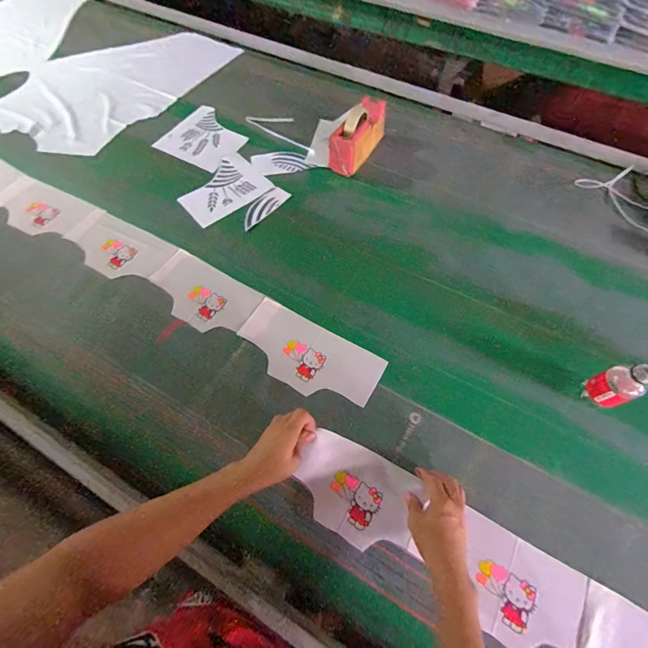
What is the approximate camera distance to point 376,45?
4.826 feet

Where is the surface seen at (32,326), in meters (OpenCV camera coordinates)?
(-0.581, 0.006, 0.693)

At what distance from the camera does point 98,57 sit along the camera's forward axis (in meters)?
1.211

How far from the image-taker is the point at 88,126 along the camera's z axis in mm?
1026

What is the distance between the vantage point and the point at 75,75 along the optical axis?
1202mm

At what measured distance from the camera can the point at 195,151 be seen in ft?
3.166

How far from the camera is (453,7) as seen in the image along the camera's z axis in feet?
4.314

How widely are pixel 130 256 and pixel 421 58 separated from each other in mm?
1454

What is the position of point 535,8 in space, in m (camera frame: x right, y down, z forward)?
(0.728, -1.089, 1.201)

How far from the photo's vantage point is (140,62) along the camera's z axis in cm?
124.0

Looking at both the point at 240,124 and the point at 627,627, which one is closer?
the point at 627,627

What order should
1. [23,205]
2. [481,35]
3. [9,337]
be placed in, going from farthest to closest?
[481,35] > [23,205] > [9,337]

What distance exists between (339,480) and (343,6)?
5.651 ft

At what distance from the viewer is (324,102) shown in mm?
1047

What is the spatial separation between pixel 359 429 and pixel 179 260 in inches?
21.29

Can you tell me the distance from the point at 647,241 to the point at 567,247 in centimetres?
19.4

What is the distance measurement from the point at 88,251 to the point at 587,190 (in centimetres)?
120.3

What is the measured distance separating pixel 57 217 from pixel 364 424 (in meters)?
0.897

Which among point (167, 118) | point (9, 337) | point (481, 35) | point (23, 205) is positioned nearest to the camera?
point (9, 337)

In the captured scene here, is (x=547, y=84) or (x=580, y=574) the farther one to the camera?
(x=547, y=84)

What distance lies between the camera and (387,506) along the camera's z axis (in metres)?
0.556

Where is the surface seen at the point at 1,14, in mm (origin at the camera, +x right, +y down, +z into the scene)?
(-1232, -1182, 1332)
